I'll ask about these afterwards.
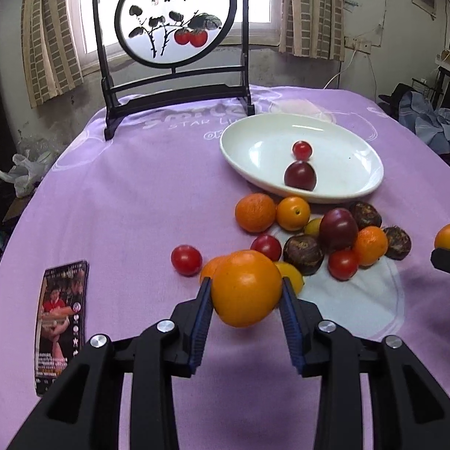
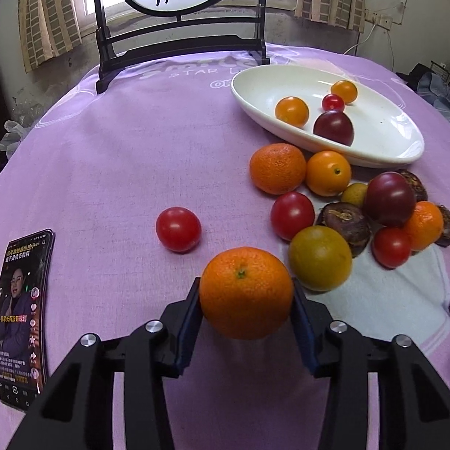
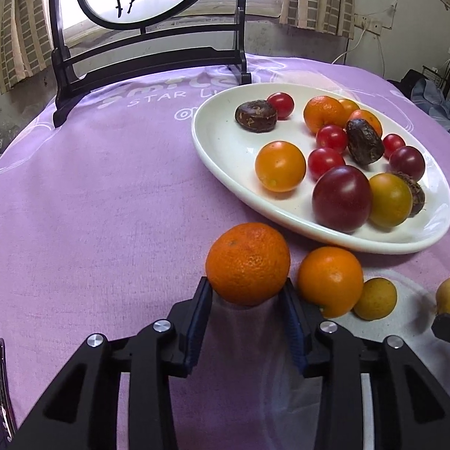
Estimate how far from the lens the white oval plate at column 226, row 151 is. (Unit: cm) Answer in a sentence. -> The depth is 19cm.
